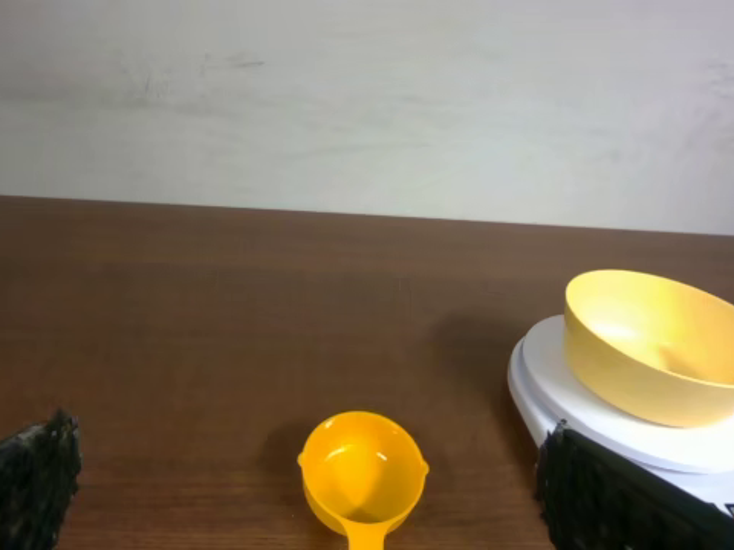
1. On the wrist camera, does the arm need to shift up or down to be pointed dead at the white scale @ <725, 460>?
down
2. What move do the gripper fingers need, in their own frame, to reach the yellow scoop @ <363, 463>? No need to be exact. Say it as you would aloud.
twenty-seven millimetres to the right, one hundred forty-nine millimetres down, one hundred thirty-six millimetres forward
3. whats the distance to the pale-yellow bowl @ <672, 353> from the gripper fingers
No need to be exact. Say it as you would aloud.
three hundred forty-seven millimetres
